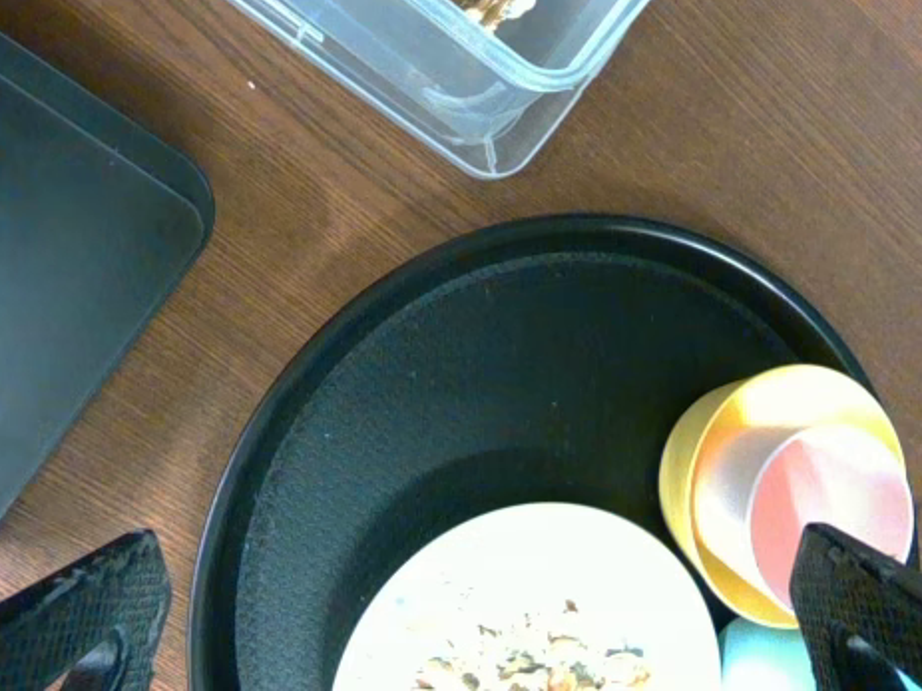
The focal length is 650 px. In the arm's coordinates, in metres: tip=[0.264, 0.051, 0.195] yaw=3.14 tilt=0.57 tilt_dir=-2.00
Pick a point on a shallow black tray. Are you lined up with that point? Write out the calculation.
Shallow black tray: pixel (30, 214)
Where the gripper would land: (366, 433)
Offset right in the image ≈ -0.137 m
Offset up in the image ≈ 0.090 m
Image right, in the arm's axes = (cos(yaw), sin(yaw)) = (cos(3.14), sin(3.14)) = (-1.000, 0.002)
Image up, in the arm's axes = (-sin(yaw), cos(yaw)) = (-0.002, -1.000)
Move = offset right * image right + offset up * image up = -0.137 * (-1.000, 0.002) + 0.090 * (-0.002, -1.000) = (0.137, -0.090) m
Goal = tip + move = (0.264, 0.051) + (0.137, -0.090) = (0.401, -0.039) m
Length of the move = sqrt(0.137^2 + (-0.090)^2) = 0.164 m
Lined up (within 0.02 m)? 0.164 >= 0.02, so no
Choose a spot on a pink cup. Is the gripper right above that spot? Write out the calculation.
Pink cup: pixel (791, 478)
Where the gripper would land: (366, 433)
Offset right in the image ≈ 0.154 m
Offset up in the image ≈ -0.012 m
Image right, in the arm's axes = (cos(yaw), sin(yaw)) = (cos(3.14), sin(3.14)) = (-1.000, 0.002)
Image up, in the arm's axes = (-sin(yaw), cos(yaw)) = (-0.002, -1.000)
Move = offset right * image right + offset up * image up = 0.154 * (-1.000, 0.002) + (-0.012) * (-0.002, -1.000) = (-0.154, 0.012) m
Goal = tip + move = (0.264, 0.051) + (-0.154, 0.012) = (0.110, 0.063) m
Length of the move = sqrt((-0.154)^2 + 0.012^2) = 0.154 m
Lined up (within 0.02 m)? 0.154 >= 0.02, so no
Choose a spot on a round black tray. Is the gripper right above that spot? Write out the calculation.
Round black tray: pixel (486, 393)
Where the gripper would land: (366, 433)
Offset right in the image ≈ 0.056 m
Offset up in the image ≈ 0.018 m
Image right, in the arm's axes = (cos(yaw), sin(yaw)) = (cos(3.14), sin(3.14)) = (-1.000, 0.002)
Image up, in the arm's axes = (-sin(yaw), cos(yaw)) = (-0.002, -1.000)
Move = offset right * image right + offset up * image up = 0.056 * (-1.000, 0.002) + 0.018 * (-0.002, -1.000) = (-0.056, -0.018) m
Goal = tip + move = (0.264, 0.051) + (-0.056, -0.018) = (0.208, 0.033) m
Length of the move = sqrt((-0.056)^2 + (-0.018)^2) = 0.059 m
Lined up (within 0.02 m)? 0.059 >= 0.02, so no
